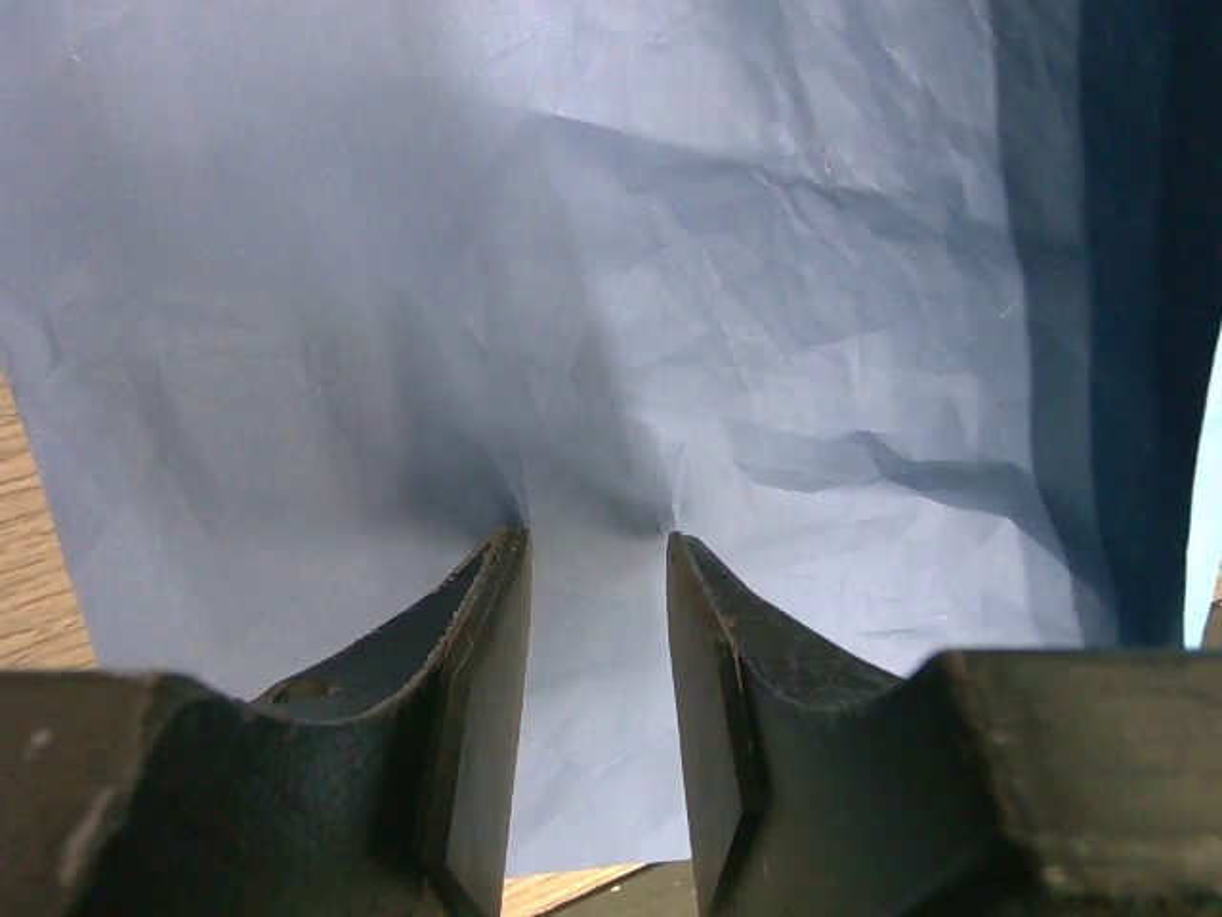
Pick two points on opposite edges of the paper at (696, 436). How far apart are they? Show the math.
Real size ≈ 24.1 cm
Edges: (31, 436), (1146, 436)
Size in the image = 1146 - 31 = 1115 px
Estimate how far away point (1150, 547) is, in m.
0.192
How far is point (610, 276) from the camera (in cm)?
14.7
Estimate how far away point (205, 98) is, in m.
0.119
